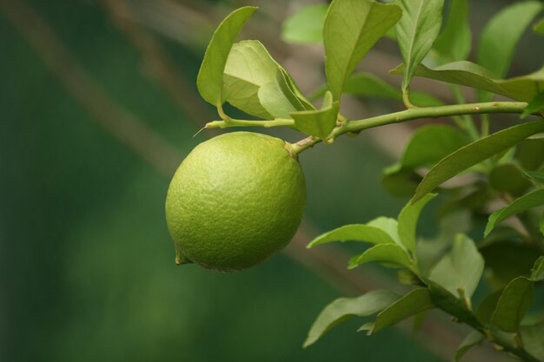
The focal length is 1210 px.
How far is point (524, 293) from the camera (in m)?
0.567
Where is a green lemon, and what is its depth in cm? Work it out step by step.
Location: (235, 201)
Opposite edges: (176, 259), (288, 149)
Apparent size = √((288 - 176)² + (259 - 149)²) = 157 px
Physical size ≈ 6.9 cm
Depth = focal length × physical size / apparent size = 1210 × 6.9 / 157 = 53.2 cm
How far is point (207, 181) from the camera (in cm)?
53.1
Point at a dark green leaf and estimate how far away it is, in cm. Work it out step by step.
Location: (220, 55)
Opposite edges: (203, 98), (240, 8)
Apparent size = √((240 - 203)² + (98 - 8)²) = 97 px
Physical size ≈ 4.3 cm
Depth = focal length × physical size / apparent size = 1210 × 4.3 / 97 = 53.6 cm
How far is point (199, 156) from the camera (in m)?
0.537
